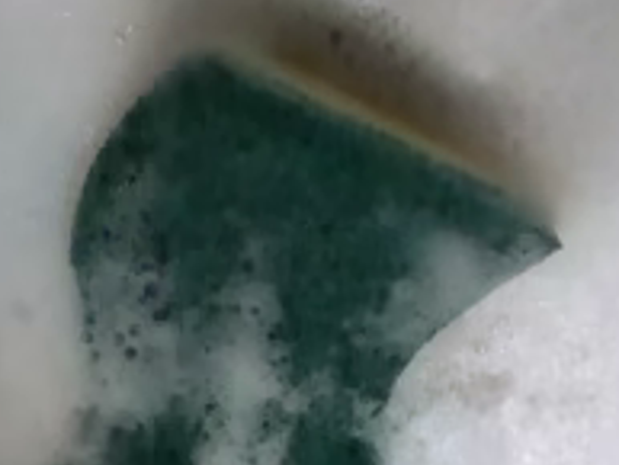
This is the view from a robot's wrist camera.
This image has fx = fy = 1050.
Estimate the distance that separates the surface at <222, 161> and the surface at <517, 267>. A rough figure will do. Say it as you would aloud. Answer: six centimetres
I need to know if the surface at <396, 303> is closer than 11 centimetres to the camera. Reply YES or NO. Answer: NO
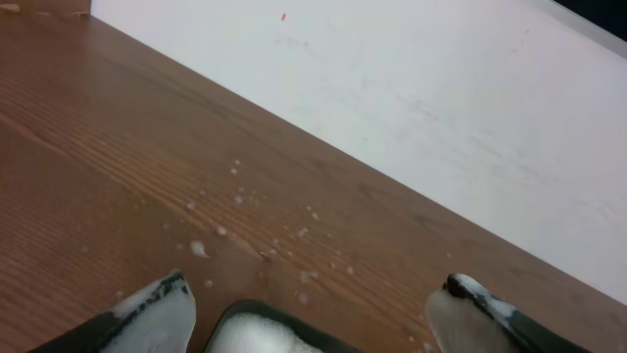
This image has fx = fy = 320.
Estimate the distance that separates the surface at <539, 171> and the surface at <203, 269>. A rough figure will do. Say it as you would aloud. Answer: sixty centimetres
I need to know if the surface at <539, 171> is closer than 90 centimetres to the camera. Reply YES or NO. Answer: YES
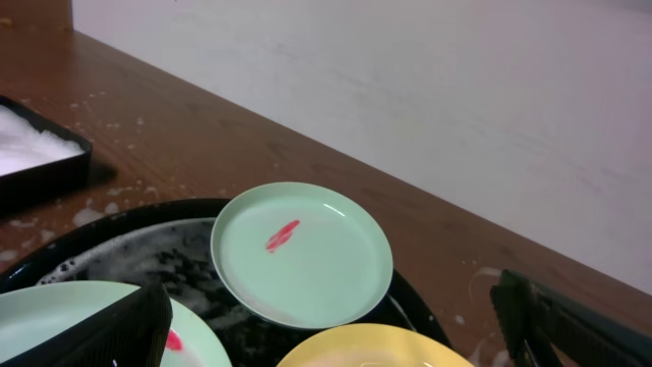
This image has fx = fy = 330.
Estimate the distance that separates the surface at <120, 194> and the surface at <117, 204>. A rough figure will do. Say it as you would aloud. Answer: two centimetres
I need to know if the surface at <334, 281> is closer than 80 centimetres to the camera. Reply YES or NO. Answer: YES
